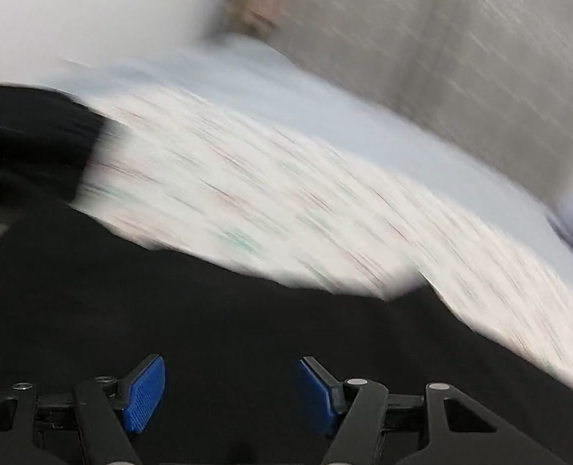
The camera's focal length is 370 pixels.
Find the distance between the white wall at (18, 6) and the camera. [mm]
~805 millimetres
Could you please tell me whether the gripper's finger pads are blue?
Yes, the gripper's finger pads are blue.
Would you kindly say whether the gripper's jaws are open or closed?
The gripper's jaws are open.
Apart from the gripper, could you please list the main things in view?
There is a large piece of black fabric, a pale patterned sheet, a grey textured backdrop and a white wall.
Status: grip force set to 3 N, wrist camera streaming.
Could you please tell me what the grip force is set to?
3 N
